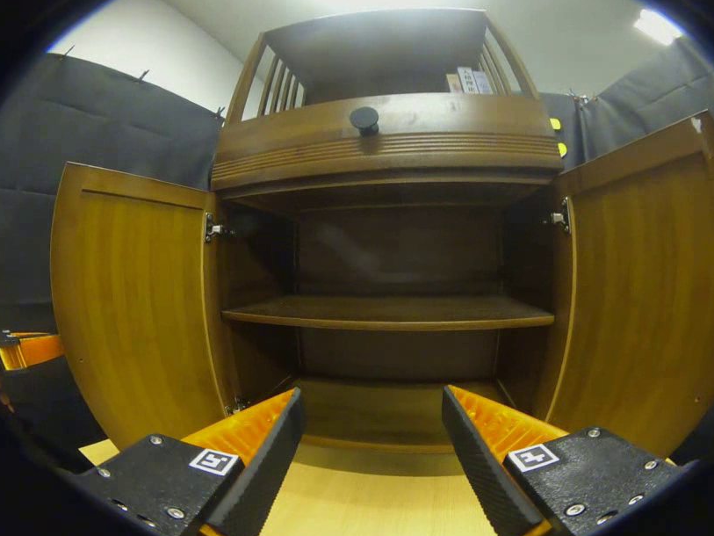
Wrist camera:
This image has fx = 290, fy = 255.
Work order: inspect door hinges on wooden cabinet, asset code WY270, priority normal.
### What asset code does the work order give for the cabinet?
The work order gives the asset code WY270.

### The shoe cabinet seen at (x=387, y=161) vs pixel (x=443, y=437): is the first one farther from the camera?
No

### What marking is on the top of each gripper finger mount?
Each one has a square black-and-white coded tag on it.

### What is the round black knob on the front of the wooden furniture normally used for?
Pulling something open

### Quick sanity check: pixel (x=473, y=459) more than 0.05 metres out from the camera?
Yes

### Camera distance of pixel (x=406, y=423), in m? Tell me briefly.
0.514 metres from the camera.

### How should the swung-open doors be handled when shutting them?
Swing them gently on their hinges

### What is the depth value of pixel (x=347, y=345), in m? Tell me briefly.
Approximately 0.797 metres.

